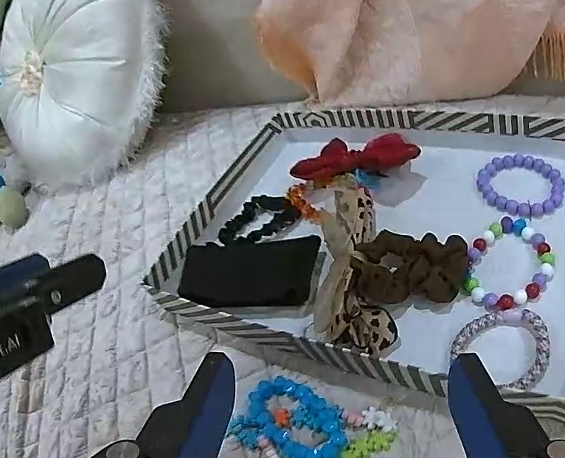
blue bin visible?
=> No
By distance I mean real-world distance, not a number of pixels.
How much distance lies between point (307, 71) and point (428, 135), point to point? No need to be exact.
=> 203 millimeters
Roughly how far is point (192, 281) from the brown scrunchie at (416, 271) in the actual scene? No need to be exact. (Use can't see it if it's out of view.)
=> 163 millimeters
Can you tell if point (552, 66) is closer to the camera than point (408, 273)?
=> No
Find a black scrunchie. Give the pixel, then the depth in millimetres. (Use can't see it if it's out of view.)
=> (257, 216), 408 millimeters
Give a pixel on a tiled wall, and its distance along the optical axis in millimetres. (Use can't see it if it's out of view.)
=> can't see it
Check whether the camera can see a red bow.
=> Yes
